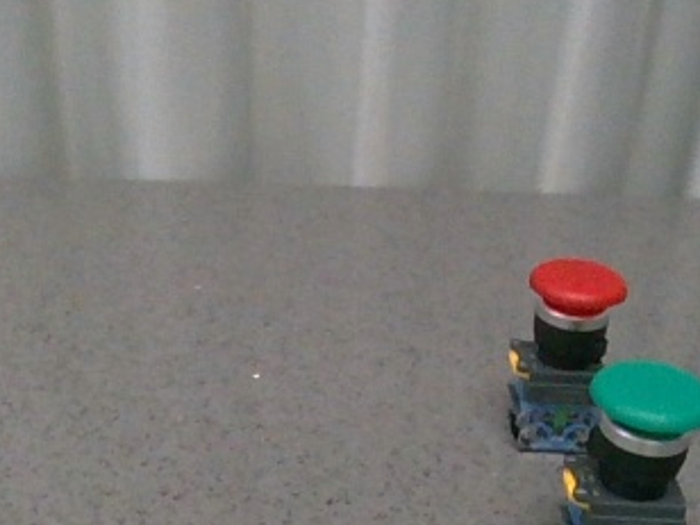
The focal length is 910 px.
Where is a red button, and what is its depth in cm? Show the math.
Pixel: (578, 287)
Opposite edges: (532, 287), (626, 287)
Span in pixels = 626 - 532 = 94 px
Actual span ≈ 3.5 cm
Depth = focal length × actual span / span in pixels = 910 × 3.5 / 94 = 33.9 cm
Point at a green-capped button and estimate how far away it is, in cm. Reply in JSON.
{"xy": [648, 396], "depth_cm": 27.0}
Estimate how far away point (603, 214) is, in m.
0.628
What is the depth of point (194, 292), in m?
0.507
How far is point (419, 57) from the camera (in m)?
0.641
